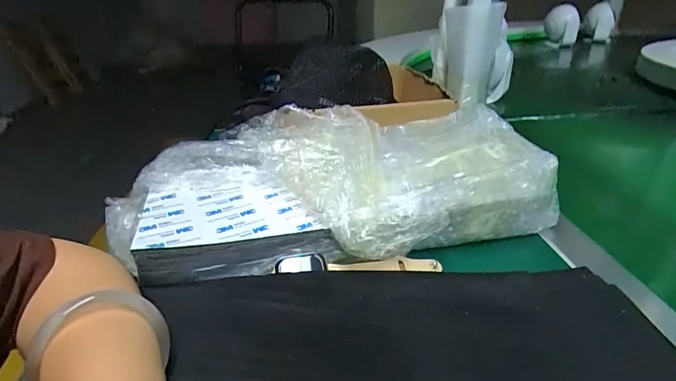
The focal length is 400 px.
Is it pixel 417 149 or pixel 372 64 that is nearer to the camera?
pixel 417 149

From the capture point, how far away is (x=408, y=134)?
16.10 inches

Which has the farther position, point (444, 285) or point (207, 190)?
point (207, 190)

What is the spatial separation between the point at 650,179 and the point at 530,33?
93.9 cm

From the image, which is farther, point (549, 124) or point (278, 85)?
point (549, 124)

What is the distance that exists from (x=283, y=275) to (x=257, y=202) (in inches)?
3.04

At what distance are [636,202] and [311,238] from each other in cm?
68.0

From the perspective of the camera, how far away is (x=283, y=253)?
31.0 centimetres

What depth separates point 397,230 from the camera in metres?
0.300

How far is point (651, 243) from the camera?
2.362 ft

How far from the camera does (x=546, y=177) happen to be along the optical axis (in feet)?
1.081

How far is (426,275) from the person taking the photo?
30.6 centimetres

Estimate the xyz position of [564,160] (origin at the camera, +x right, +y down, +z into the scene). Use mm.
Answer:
(403, -53, 713)

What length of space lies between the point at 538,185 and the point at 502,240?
56 mm

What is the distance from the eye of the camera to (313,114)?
394 mm

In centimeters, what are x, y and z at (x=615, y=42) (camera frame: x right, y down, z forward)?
(112.1, -59.5, 161.9)

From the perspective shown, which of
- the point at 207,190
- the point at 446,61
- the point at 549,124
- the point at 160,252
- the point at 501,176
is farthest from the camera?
the point at 549,124

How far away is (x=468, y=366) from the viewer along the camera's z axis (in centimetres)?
29.5

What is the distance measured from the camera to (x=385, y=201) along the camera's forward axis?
1.079ft

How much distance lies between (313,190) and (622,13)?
1.819 metres

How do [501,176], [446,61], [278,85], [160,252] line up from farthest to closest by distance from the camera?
[446,61] > [278,85] > [501,176] > [160,252]

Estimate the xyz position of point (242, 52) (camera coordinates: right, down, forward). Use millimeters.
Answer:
(-81, -117, 340)

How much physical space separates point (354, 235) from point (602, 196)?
64.1cm
